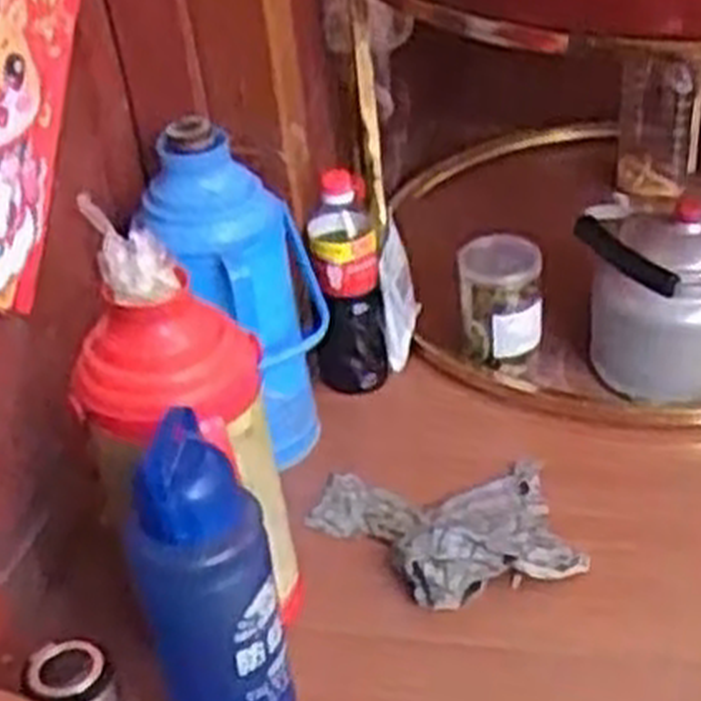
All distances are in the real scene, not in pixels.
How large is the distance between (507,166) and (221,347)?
3.048 ft

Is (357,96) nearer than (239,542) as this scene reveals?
No

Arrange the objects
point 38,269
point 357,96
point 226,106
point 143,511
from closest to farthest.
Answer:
point 143,511, point 38,269, point 226,106, point 357,96

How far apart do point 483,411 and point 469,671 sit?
0.354m

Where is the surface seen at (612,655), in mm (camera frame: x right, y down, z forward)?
(237, 278, 1052)

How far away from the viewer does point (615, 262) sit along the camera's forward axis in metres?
1.265

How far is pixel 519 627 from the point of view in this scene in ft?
3.557

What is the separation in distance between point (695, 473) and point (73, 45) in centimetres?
72.2

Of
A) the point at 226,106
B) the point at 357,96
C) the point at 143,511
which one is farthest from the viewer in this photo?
the point at 357,96

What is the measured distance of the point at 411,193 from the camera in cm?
165.7

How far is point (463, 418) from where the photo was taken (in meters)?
1.350

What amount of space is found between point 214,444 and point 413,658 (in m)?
0.330

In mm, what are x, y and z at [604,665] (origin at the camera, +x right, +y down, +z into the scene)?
(229, 285, 1047)

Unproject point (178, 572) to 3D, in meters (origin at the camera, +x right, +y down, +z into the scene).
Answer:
(-0.125, 0.163, 0.885)

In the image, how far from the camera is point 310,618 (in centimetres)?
114.8

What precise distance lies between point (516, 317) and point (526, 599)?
1.108ft

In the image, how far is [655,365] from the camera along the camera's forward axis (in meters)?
1.317

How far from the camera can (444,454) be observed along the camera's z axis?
1.326 metres

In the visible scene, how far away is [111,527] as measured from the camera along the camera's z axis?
122.1cm

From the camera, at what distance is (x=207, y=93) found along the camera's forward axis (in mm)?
1210

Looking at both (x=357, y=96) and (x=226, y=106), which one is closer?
(x=226, y=106)

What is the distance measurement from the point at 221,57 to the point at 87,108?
13.6cm

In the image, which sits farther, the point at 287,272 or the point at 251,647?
the point at 287,272
